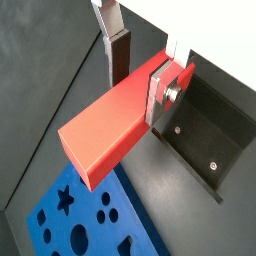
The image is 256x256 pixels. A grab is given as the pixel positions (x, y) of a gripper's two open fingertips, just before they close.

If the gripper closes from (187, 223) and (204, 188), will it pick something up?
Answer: No

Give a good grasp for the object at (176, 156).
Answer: [[178, 171], [189, 154]]

